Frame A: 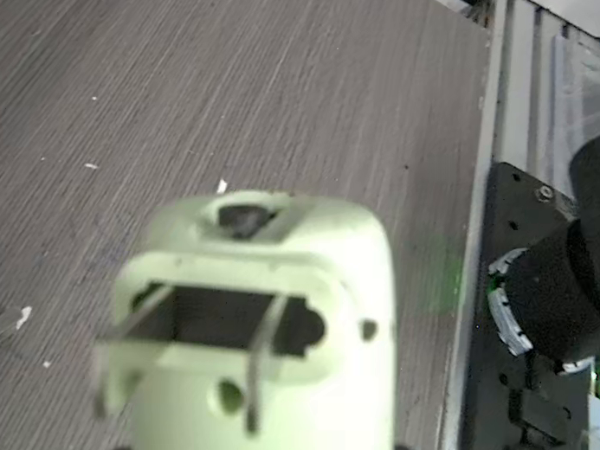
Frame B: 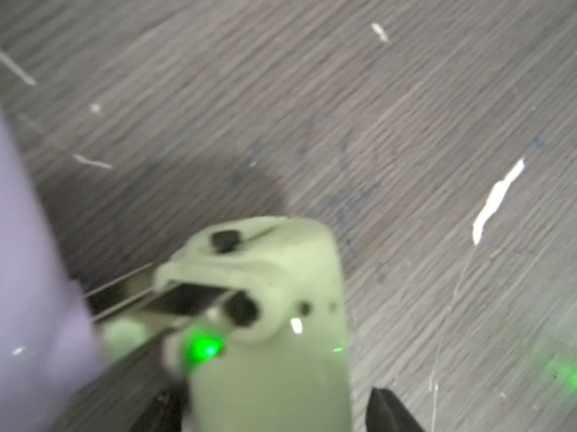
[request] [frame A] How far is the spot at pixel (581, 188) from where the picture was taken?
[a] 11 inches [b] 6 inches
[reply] a
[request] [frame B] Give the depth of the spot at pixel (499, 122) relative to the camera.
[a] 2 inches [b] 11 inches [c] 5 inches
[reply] c
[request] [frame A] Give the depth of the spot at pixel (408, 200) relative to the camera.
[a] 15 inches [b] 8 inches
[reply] a
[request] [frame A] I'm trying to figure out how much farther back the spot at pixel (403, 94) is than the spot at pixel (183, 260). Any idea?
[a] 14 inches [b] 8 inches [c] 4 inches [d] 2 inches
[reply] a
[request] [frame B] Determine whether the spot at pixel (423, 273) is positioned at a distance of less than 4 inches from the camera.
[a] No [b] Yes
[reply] a
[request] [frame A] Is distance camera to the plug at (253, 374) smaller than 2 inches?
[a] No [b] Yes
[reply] a
